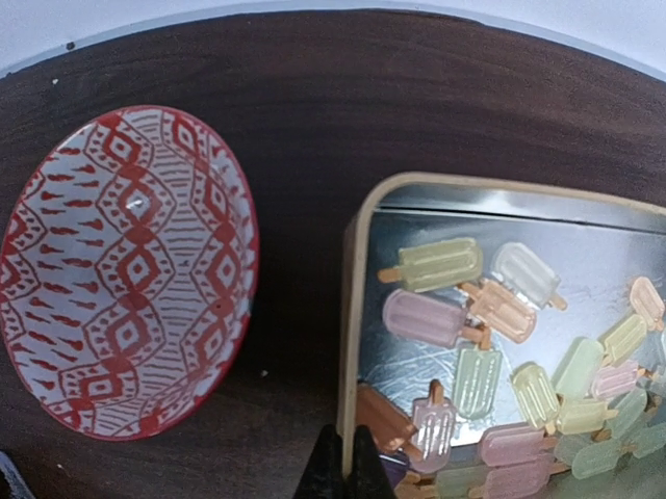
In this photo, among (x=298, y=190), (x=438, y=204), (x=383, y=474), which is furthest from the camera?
(x=298, y=190)

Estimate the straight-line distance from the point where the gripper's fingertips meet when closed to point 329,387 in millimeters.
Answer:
47

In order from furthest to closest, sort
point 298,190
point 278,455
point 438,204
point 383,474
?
point 298,190 > point 278,455 > point 438,204 > point 383,474

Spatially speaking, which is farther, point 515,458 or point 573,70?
point 573,70

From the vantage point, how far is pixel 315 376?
141mm

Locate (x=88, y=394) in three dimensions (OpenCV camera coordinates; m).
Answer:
(-0.092, 0.049, 0.099)

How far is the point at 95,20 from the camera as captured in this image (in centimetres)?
19.6

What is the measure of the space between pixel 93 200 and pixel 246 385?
0.355 ft

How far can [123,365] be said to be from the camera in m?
0.12

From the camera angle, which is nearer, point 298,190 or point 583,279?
point 583,279

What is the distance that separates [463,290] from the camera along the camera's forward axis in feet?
0.38

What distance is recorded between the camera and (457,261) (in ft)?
0.38

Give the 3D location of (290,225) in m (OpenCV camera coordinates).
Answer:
(-0.023, -0.016, 0.155)

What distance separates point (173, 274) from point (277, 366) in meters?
0.06

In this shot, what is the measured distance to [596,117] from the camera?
0.551 ft

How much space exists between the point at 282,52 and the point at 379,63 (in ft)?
0.19

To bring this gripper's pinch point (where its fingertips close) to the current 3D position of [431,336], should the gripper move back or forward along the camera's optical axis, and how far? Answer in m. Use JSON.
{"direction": "forward", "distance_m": 0.022}

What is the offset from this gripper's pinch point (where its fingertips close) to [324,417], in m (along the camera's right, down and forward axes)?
(-0.009, 0.013, 0.044)

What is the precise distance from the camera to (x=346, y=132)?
6.50 inches

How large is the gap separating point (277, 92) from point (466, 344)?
15.4cm

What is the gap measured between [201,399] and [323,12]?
0.22 m

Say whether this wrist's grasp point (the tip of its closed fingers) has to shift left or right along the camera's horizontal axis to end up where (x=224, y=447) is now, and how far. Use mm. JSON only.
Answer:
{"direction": "left", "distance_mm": 53}

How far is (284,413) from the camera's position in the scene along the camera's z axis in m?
0.14

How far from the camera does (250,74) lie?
0.17 m

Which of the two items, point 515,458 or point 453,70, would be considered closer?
point 515,458

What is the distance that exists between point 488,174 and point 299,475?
16.6 cm

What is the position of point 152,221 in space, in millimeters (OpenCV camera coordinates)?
(-86, -17, 143)
